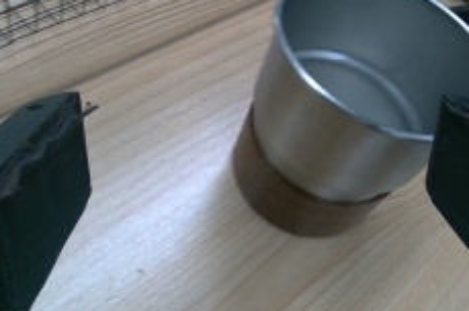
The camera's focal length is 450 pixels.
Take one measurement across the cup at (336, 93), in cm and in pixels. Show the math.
Actual size ≈ 8.7 cm
Opposite edges: (267, 155), (439, 3)
Size in the image = √((439 - 267)² + (155 - 3)²) = 230 px
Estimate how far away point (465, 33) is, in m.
0.16
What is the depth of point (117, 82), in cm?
21.9
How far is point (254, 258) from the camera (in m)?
0.18
